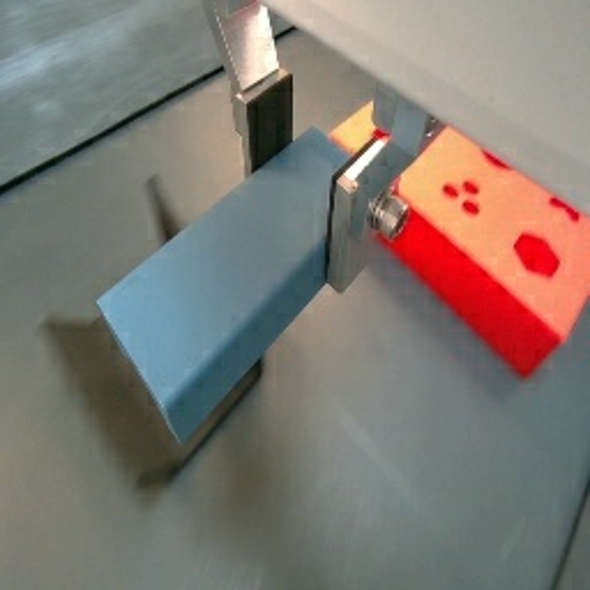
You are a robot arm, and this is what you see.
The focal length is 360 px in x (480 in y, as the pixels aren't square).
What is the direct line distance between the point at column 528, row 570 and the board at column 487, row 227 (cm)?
18.8 centimeters
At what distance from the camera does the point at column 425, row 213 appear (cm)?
30.0 centimeters
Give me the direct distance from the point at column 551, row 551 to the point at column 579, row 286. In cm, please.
14.5 centimeters
